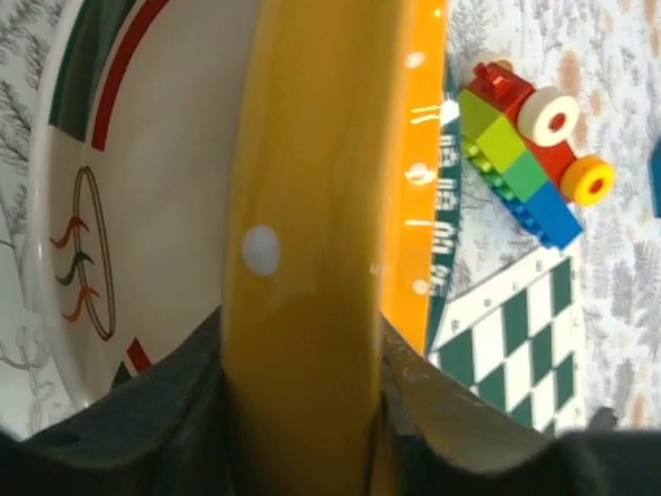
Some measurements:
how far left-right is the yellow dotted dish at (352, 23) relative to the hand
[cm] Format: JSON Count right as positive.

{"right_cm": 0.8}

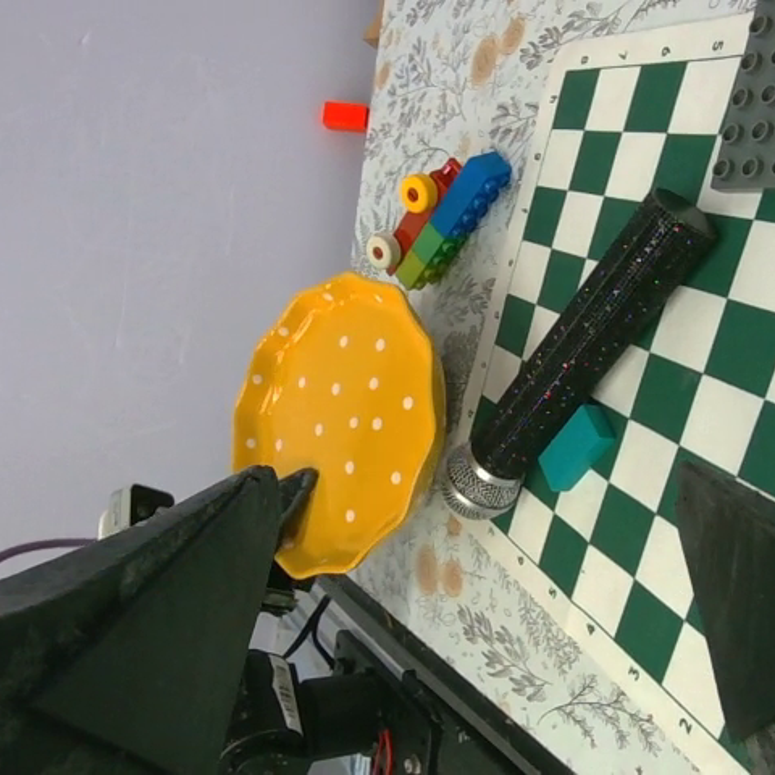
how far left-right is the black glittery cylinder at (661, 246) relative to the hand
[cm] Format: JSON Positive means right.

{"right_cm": 8.4}

